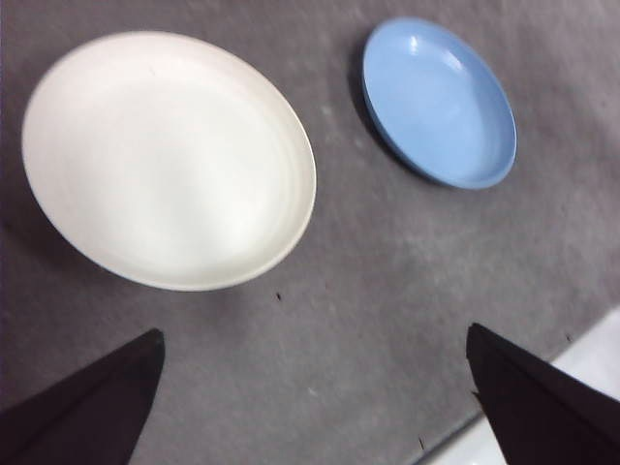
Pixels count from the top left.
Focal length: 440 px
**Question:** Please report the distance between the lens and the white plate seen at column 169, row 160.
**Answer:** 33.4 centimeters

**Question:** The blue plate seen at column 438, row 104 closer than 70 centimeters to the fingertips?
**Answer:** yes

**Question:** Would the tool's pointing direction hit within 5 centimeters of the white plate seen at column 169, row 160?
**Answer:** no

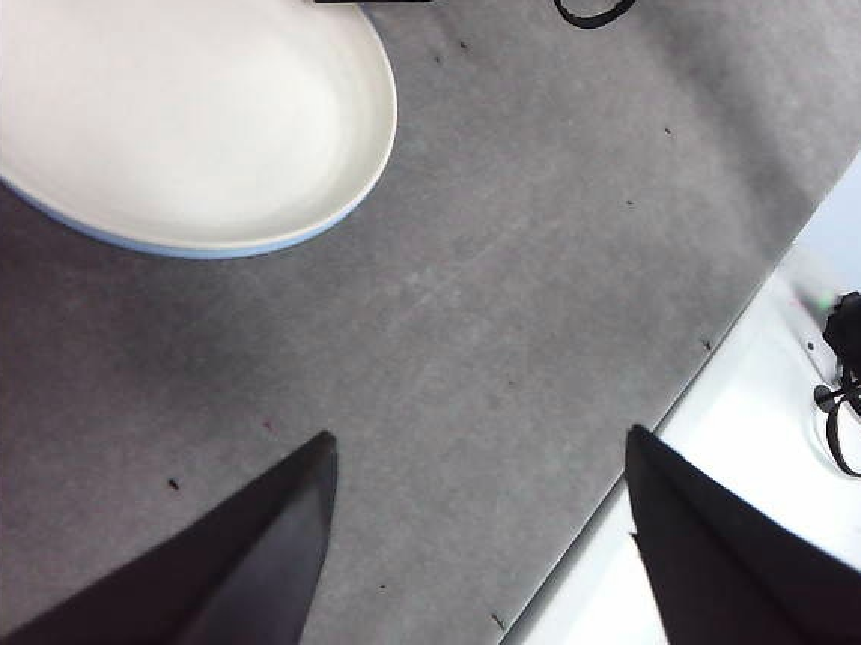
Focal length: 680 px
**Question:** Please report the distance between the lens and the white plate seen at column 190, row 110.
**Answer:** 31.4 centimeters

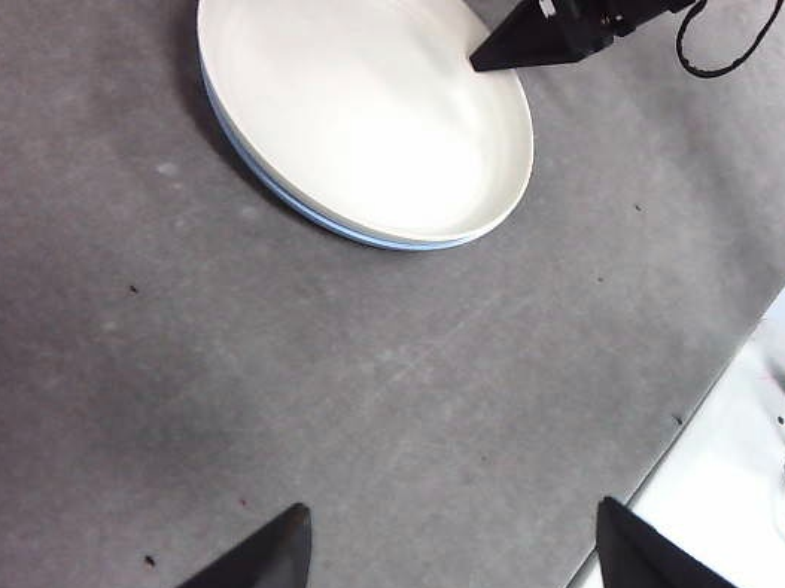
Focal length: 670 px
**Question:** Please report the distance between the lens and the white plate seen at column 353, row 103.
**Answer:** 40.5 centimeters

